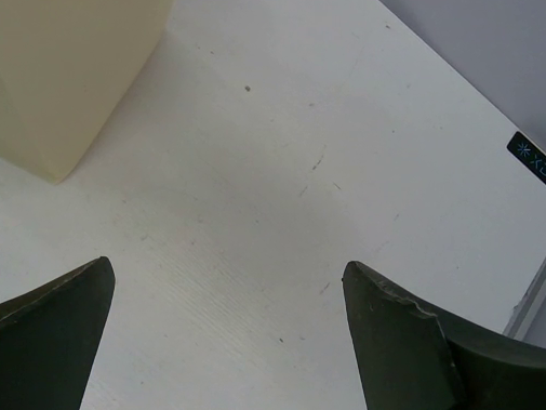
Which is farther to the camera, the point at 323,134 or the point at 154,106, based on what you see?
the point at 323,134

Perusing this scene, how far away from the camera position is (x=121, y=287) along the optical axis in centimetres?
38.1

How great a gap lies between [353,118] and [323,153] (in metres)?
0.059

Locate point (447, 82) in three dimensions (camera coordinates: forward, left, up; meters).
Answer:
(0.543, -0.215, 0.151)

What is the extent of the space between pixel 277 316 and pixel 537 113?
40.2cm

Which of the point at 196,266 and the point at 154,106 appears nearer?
the point at 196,266

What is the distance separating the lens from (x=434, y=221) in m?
0.488

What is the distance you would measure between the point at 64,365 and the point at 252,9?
0.475m

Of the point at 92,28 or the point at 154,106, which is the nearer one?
the point at 92,28

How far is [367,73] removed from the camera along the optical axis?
51.5cm

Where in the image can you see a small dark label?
(543, 169)

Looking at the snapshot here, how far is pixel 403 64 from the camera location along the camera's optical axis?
533 mm

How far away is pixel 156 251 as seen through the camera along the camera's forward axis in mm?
397

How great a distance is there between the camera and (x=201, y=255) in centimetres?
40.8

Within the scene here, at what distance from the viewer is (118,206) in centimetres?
39.9

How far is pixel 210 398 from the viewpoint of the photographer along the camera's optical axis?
1.234 ft

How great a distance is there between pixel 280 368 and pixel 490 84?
426 millimetres

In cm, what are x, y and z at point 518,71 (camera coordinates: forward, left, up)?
(51.3, -28.4, 15.4)
